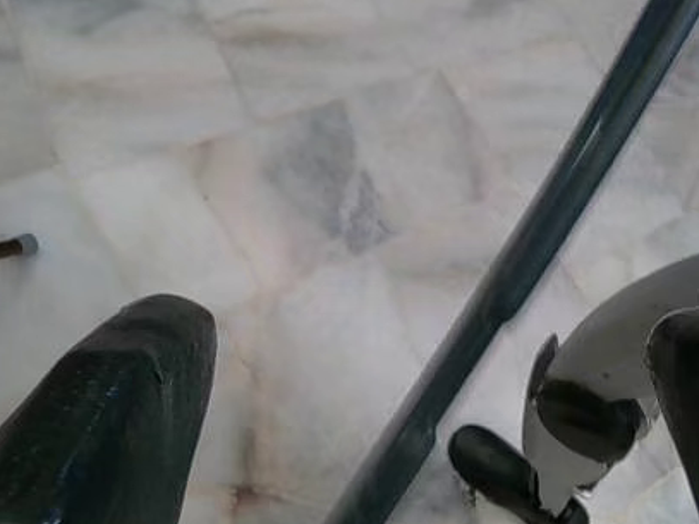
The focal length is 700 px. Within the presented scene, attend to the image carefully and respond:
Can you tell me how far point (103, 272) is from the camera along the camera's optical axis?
2.965 feet

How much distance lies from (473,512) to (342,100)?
0.615 m

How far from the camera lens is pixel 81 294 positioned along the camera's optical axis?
35.02 inches

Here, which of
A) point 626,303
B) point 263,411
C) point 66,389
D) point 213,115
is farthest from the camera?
point 213,115

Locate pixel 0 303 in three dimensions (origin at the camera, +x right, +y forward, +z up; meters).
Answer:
(-0.428, 0.879, -0.051)

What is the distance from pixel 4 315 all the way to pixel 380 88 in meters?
0.611

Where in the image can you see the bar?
(517, 272)

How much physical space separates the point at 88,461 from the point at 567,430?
1.598 ft

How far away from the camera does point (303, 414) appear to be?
0.847m

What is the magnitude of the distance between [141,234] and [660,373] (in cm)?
89.4

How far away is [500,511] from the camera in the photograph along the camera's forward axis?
0.813 m

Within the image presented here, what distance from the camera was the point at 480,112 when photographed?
1082 millimetres

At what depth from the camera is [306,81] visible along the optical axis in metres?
1.067

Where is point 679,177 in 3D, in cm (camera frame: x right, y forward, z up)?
(52.3, 108.2, 13.3)

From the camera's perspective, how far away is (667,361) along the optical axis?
9.5cm

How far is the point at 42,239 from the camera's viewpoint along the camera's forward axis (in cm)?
91.6

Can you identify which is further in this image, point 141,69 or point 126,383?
point 141,69
